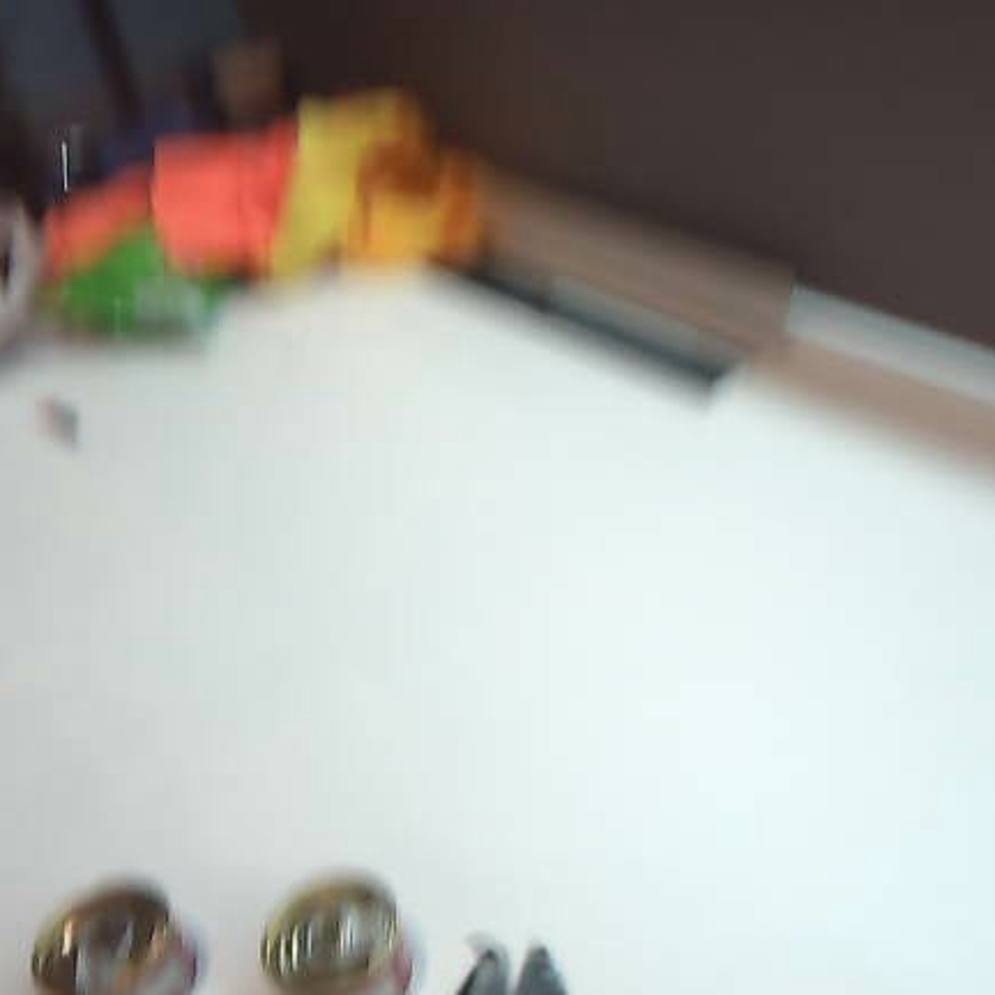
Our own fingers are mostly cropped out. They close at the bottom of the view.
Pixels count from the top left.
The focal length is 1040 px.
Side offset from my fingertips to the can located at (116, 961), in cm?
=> 19.5 centimetres to the left
